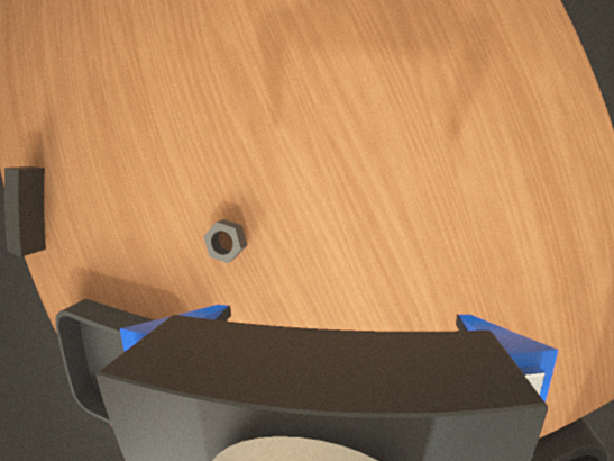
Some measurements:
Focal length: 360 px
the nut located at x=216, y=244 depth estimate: 254 millimeters
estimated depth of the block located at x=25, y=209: 270 millimeters
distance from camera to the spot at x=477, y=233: 223 millimeters
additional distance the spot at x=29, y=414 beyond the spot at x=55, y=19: 1515 millimeters
